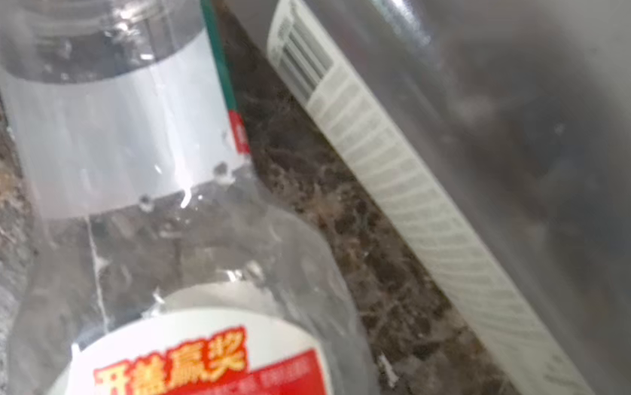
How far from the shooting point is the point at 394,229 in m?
0.133

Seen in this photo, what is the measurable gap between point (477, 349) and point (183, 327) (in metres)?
0.094

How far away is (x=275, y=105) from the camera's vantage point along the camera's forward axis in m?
0.130

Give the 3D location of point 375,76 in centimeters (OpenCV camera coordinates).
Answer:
(0.8, -1.7, 8.4)

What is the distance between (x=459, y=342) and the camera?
0.134 metres

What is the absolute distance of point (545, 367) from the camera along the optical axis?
0.102m

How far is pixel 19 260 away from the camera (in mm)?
117

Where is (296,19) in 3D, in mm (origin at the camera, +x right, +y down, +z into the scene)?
(-4, -28, 93)

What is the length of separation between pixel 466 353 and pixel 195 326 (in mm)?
91

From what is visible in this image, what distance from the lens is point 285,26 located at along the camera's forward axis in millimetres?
98

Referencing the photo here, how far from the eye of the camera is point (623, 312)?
3.21 inches

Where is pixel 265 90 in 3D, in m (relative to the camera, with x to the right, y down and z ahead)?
(-0.013, -0.024, 0.130)

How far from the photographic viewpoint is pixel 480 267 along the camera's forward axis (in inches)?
3.75

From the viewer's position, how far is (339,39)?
0.278 ft
